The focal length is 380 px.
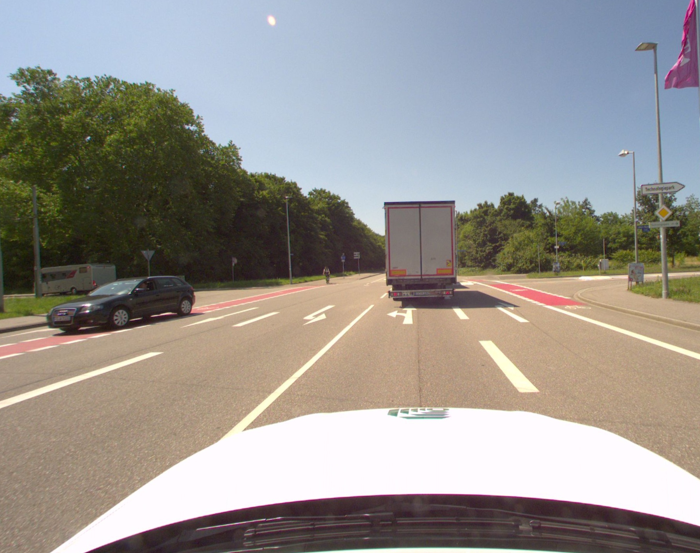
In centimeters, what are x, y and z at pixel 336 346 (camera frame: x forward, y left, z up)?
(735, 20, -131)

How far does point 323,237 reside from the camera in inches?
2741

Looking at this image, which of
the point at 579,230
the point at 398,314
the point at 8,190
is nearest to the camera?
the point at 398,314

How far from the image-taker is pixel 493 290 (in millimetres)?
18967

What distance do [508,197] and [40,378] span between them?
58206 mm

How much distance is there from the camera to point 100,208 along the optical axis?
44.8 meters

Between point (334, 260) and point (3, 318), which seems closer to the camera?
point (3, 318)

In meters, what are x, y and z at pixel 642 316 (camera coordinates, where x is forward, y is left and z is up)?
(9.07, -7.93, -1.09)

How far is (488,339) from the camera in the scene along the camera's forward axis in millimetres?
7221

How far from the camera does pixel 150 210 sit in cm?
5025

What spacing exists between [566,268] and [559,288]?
76.4 feet

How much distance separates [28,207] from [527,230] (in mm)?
49511

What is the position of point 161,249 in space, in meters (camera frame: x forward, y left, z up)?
(43.25, 19.11, 2.85)

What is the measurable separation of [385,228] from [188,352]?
7579 mm

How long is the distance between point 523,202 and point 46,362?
58449 mm

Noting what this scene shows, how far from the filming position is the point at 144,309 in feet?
41.9

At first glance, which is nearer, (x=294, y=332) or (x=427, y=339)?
(x=427, y=339)

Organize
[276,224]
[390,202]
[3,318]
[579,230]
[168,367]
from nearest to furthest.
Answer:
[168,367] → [390,202] → [3,318] → [579,230] → [276,224]

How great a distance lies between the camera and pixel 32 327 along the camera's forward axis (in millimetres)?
14504

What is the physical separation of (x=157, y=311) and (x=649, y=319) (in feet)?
47.0

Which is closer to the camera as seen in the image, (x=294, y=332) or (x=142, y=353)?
(x=142, y=353)

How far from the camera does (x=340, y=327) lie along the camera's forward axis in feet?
31.6

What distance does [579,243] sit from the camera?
3925 cm
